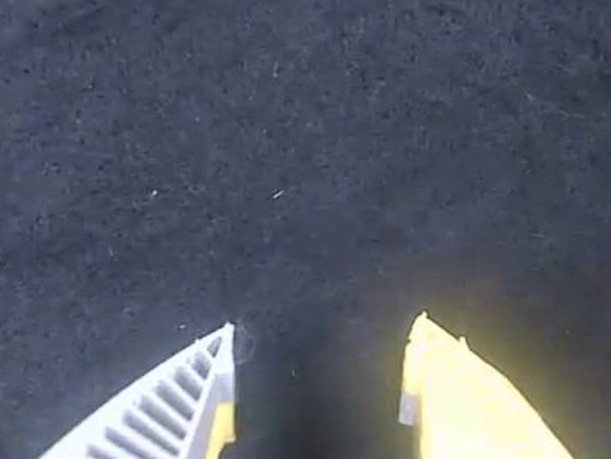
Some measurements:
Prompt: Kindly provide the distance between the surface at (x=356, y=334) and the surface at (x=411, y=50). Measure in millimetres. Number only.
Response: 66

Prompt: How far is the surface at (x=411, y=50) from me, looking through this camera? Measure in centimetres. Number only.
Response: 16.1

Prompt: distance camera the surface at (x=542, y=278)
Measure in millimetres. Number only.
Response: 168

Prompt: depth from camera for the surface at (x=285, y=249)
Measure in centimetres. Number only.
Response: 15.9

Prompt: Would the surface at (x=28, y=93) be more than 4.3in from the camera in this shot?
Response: yes

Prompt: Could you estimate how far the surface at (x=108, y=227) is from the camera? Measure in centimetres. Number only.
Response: 15.3

